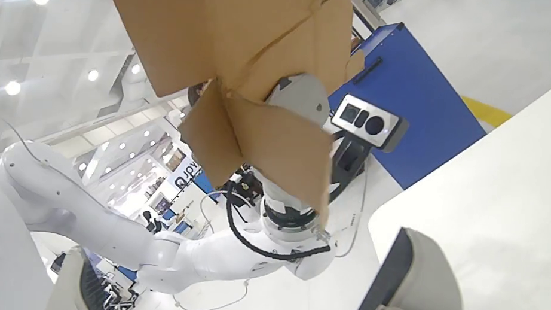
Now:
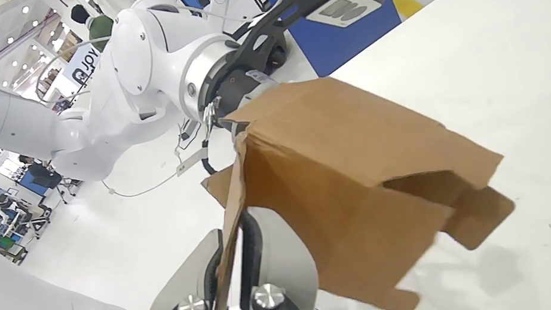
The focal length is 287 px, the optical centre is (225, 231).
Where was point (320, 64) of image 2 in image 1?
[403, 177]
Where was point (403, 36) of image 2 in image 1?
[484, 155]
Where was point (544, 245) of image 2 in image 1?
out of view
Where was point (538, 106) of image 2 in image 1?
out of view
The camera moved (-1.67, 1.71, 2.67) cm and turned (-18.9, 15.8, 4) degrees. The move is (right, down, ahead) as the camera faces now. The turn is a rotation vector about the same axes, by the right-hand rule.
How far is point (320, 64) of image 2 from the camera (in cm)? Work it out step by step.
Match in image 1: (403, 177)
Lens distortion: small
Without the rotation = (403, 177) rotated by (18.9, -15.8, -4) degrees = (314, 72)
Parallax in y = 72 − 64 = 8 px, too small to triangulate
Depth by eye ≈ 140.0 cm
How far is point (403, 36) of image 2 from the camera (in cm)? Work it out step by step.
Match in image 1: (484, 155)
Lens distortion: too large to triangulate
Depth by eye ≈ 51.0 cm
